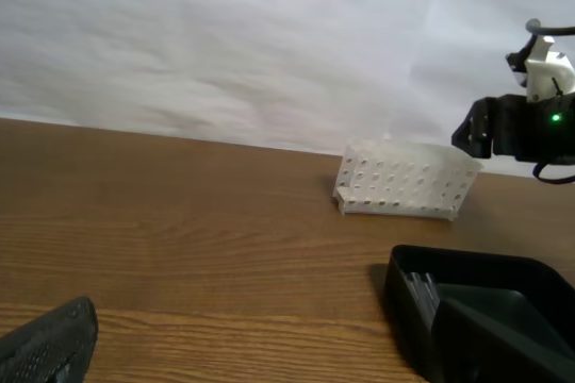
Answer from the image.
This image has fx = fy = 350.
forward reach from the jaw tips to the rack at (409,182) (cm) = 36.6
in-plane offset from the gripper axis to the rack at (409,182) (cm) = right: 17.7 and down: 12.3
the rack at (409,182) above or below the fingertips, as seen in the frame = above
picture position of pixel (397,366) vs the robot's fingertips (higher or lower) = lower
